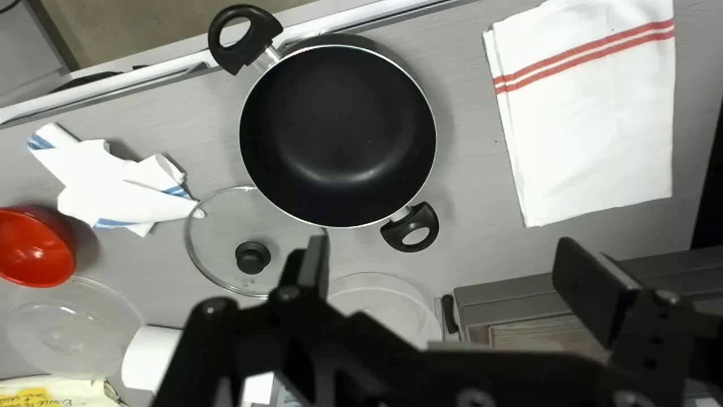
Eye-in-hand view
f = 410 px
Q: Which way, left or right, should the pot handle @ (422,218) be dragged across the image to reach the white cloth @ (580,52)?
A: right
Q: Which way must the pot handle move to reach the lid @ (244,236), left or right?
A: left
Q: Which direction in the image, down or up, should the white cloth @ (580,52) be moved toward the lid?
A: down
Q: is the pot handle down or up from the white cloth @ (580,52) in the frame
A: down
